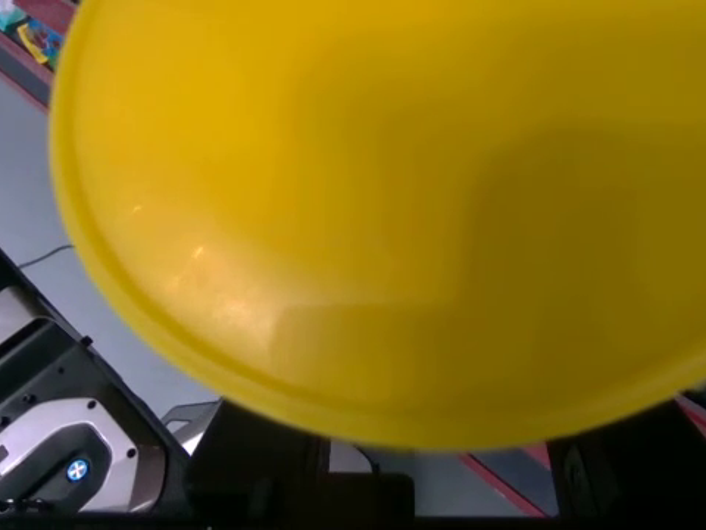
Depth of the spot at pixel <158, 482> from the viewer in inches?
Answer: 15.2 inches
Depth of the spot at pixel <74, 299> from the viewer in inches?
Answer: 56.8 inches
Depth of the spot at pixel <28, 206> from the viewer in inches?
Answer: 62.8 inches
